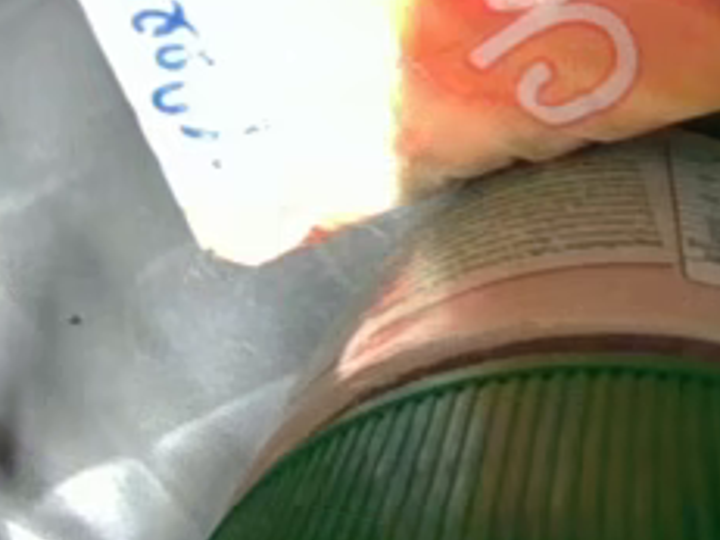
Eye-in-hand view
Prompt: For this photo, is the spot at pixel column 481, row 429 or the spot at pixel column 581, row 179 closer to the camera? Reply in plain English.
Response: Checking the spot at pixel column 481, row 429 against the spot at pixel column 581, row 179, the one with less depth is the spot at pixel column 481, row 429.

Prompt: please estimate depth for the spot at pixel column 469, row 85
A rough figure will do. Reply in plain English.
Response: The depth of the spot at pixel column 469, row 85 is 91 mm.

Prompt: I'd like the distance from the camera to the spot at pixel column 553, row 410. A rough figure will do. Reply in plain English.
Response: The picture puts the spot at pixel column 553, row 410 at a depth of 62 mm.

Prompt: Looking at this photo, what's the depth of the spot at pixel column 388, row 148? A rough figure will do. Reply in plain English.
Response: The range from the camera to the spot at pixel column 388, row 148 is 95 mm.

Prompt: Which of the spot at pixel column 185, row 23 and the spot at pixel column 60, row 254 is at the greater distance from the camera? Reply in plain English.
Response: Of the pair the spot at pixel column 185, row 23 and the spot at pixel column 60, row 254, the one farther out is the spot at pixel column 60, row 254.

